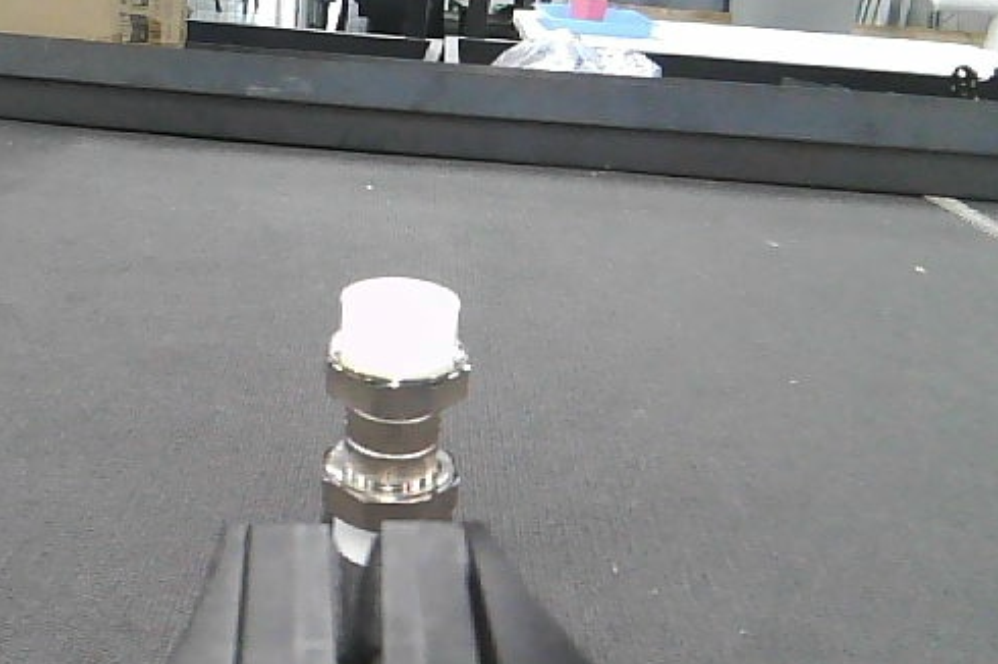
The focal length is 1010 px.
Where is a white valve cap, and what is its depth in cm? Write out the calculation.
Pixel: (398, 335)
Endpoints: (339, 328), (457, 328)
Apparent span = 457 - 339 = 118 px
Actual span ≈ 3.9 cm
Distance from the camera = focal length · actual span / apparent span = 1010 · 3.9 / 118 = 33.4 cm
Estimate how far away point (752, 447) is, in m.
0.467
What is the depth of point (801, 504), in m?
0.425
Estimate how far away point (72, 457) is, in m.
0.429
